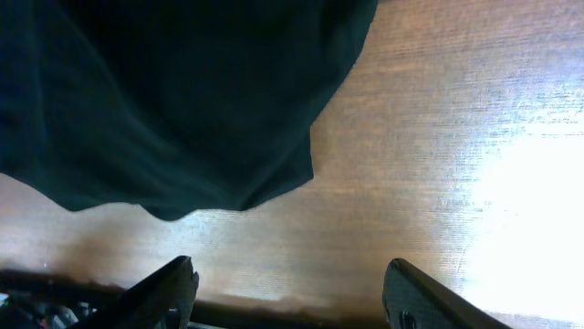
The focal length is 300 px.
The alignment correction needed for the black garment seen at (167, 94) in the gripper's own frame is 7.6 cm to the left and 3.4 cm up.
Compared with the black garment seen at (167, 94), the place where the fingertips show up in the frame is lower.
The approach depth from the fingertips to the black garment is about 11.2 cm.
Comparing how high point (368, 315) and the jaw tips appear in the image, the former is lower.
